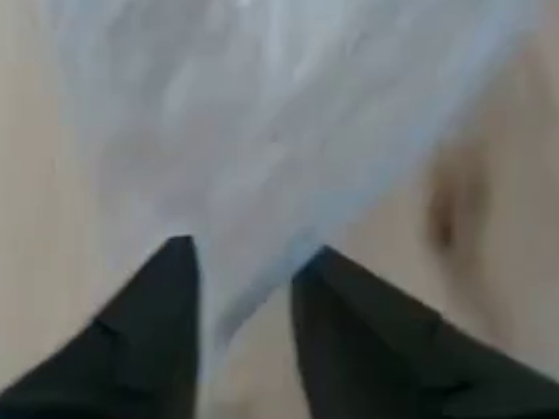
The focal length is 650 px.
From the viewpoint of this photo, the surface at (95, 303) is 0.173 meters away.
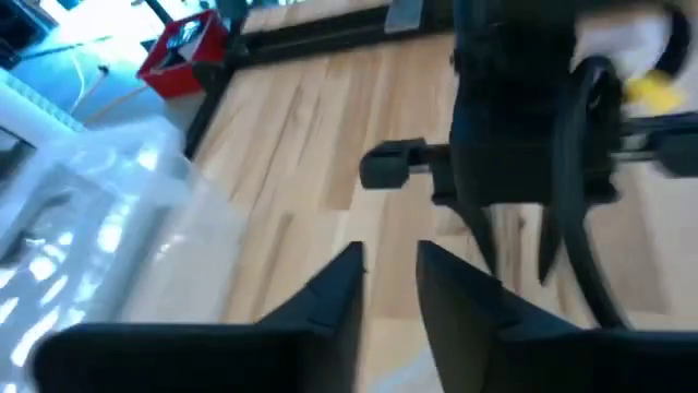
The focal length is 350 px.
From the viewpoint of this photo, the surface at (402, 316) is 0.302 meters away.
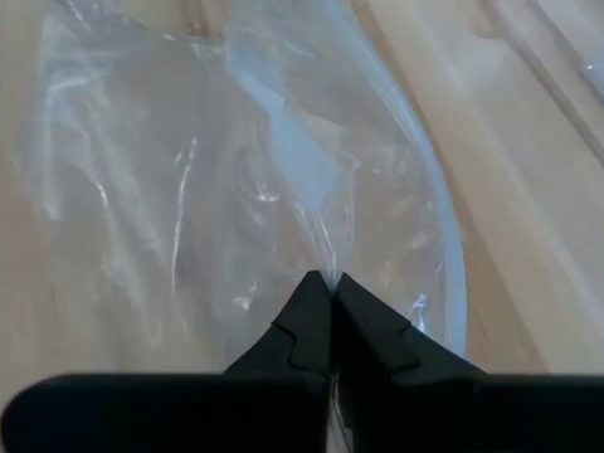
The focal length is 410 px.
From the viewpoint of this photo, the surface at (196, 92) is 0.188 meters away.
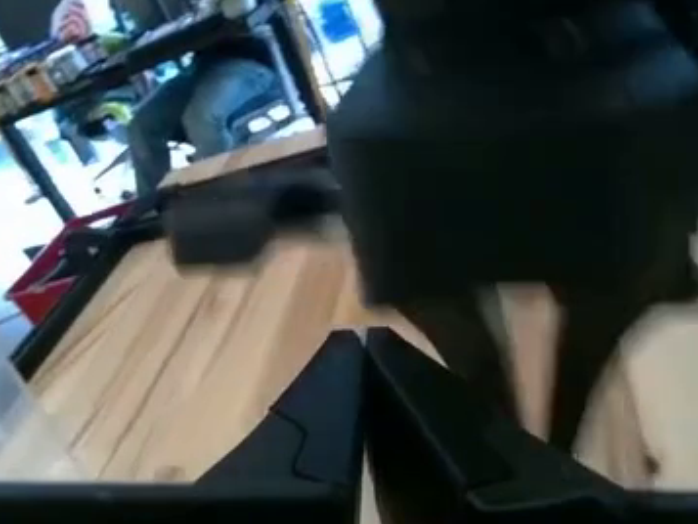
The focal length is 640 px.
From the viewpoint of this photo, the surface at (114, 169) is 3.398 meters away.
